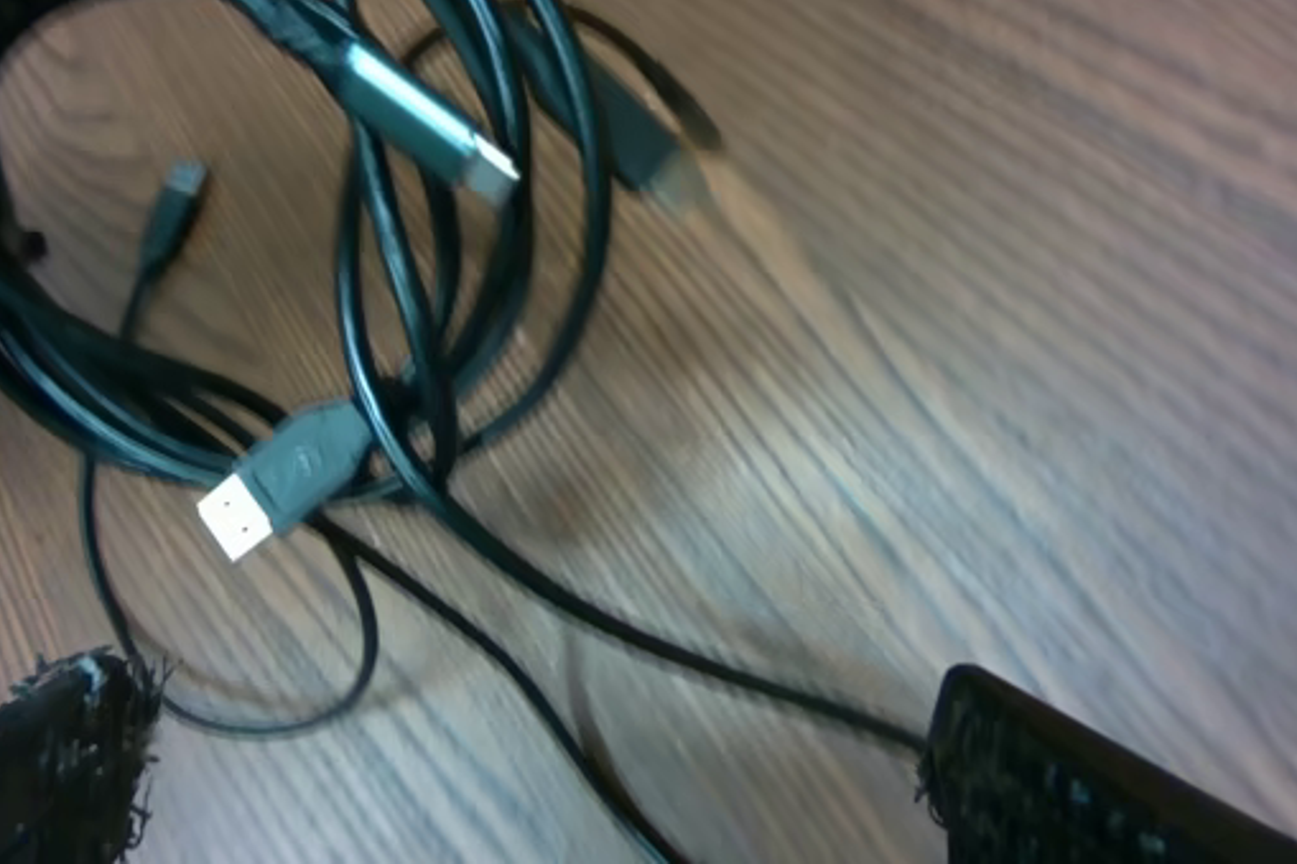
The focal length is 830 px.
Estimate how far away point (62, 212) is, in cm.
34.5
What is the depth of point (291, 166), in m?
0.311
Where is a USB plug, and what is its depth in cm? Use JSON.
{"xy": [299, 467], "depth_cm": 15.1}
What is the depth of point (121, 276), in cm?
32.7
